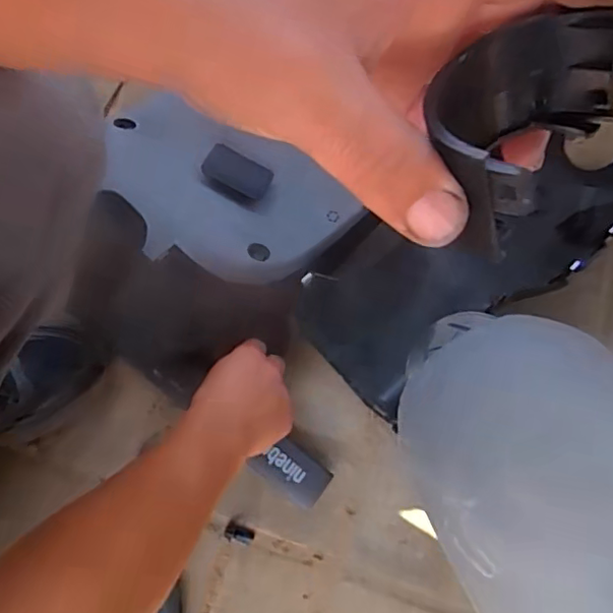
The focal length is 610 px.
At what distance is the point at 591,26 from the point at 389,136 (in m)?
0.075

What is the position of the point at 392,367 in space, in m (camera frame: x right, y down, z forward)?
(0.084, 0.058, 0.601)

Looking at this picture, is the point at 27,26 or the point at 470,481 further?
the point at 470,481

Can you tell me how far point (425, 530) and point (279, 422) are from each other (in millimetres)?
193

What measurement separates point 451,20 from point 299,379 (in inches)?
18.28

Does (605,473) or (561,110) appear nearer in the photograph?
(561,110)

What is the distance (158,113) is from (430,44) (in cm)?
45.4

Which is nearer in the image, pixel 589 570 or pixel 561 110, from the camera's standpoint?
pixel 561 110

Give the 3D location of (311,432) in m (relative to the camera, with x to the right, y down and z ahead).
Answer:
(0.005, 0.121, 0.602)

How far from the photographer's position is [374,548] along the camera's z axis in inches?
22.58

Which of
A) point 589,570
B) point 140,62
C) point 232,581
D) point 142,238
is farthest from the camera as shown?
point 232,581

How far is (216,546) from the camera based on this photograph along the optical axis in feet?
1.885

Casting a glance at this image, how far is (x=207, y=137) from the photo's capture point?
0.582 meters

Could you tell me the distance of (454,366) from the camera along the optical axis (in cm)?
32.9

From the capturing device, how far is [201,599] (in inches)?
22.10

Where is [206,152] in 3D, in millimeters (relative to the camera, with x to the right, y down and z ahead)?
(-95, -147, 574)

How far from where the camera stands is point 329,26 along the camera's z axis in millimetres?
151

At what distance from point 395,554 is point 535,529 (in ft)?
1.091

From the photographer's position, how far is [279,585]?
56.7 centimetres

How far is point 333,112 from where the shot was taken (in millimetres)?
150

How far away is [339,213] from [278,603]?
0.362 m

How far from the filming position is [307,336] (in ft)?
1.976

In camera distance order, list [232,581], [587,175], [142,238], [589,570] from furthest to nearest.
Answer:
[587,175]
[232,581]
[142,238]
[589,570]
